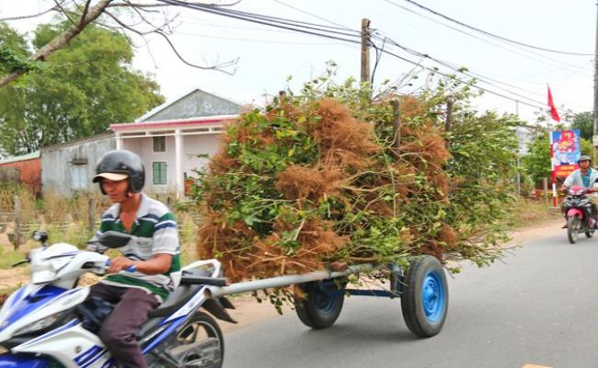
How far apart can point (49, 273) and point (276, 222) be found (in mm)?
1881

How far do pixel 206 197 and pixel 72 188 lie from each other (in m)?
25.3

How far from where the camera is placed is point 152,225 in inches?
134

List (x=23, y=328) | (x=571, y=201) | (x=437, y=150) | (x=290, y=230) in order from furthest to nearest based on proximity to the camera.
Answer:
(x=571, y=201), (x=437, y=150), (x=290, y=230), (x=23, y=328)

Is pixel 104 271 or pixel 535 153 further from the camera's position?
pixel 535 153

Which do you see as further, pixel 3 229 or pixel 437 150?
pixel 3 229

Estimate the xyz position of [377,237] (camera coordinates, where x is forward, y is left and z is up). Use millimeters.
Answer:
(4574, -617, -422)

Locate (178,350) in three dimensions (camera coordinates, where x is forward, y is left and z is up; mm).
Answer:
(3617, 750, -1035)

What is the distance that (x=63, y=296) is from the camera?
2980mm

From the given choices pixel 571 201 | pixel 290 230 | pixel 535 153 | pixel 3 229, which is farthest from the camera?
pixel 535 153

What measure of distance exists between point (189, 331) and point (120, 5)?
5.26m

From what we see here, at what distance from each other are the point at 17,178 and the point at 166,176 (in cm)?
785

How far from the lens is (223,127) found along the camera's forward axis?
5.11 m

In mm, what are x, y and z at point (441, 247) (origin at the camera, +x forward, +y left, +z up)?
(5406, -1317, -592)

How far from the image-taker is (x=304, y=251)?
13.9 ft

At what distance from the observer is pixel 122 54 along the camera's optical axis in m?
31.1

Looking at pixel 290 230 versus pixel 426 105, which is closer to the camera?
pixel 290 230

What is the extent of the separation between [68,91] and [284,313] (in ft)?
87.9

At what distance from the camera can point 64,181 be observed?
28.5 metres

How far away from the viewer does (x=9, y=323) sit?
283 centimetres

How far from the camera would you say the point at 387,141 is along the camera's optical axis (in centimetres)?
520

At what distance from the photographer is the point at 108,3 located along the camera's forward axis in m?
7.13

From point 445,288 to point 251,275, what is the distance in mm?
2000
